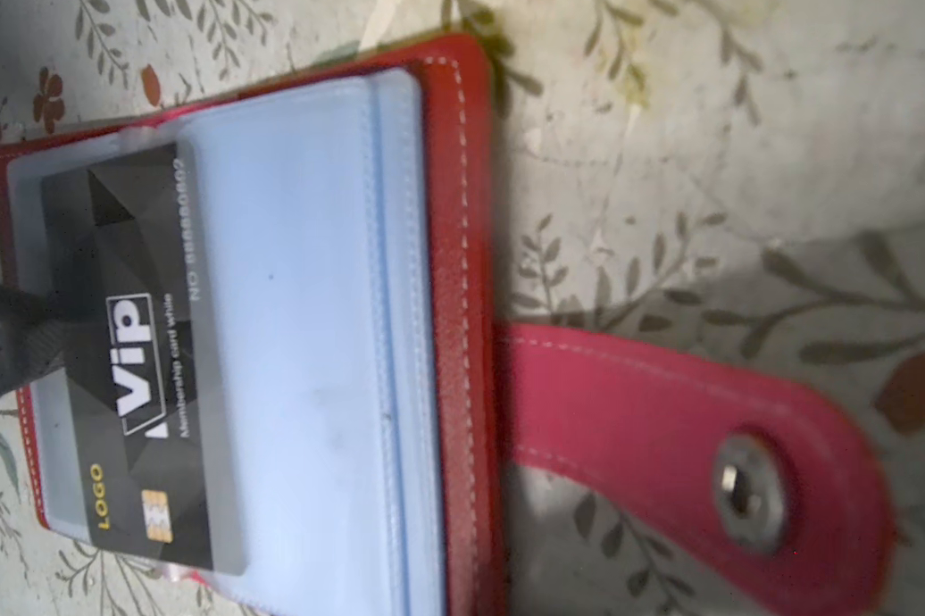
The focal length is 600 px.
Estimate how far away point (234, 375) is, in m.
0.117
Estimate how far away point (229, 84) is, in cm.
12.7
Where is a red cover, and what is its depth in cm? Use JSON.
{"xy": [448, 63], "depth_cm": 9.1}
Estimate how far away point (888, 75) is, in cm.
6.9
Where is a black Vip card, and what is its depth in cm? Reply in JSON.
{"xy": [121, 242], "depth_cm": 13.1}
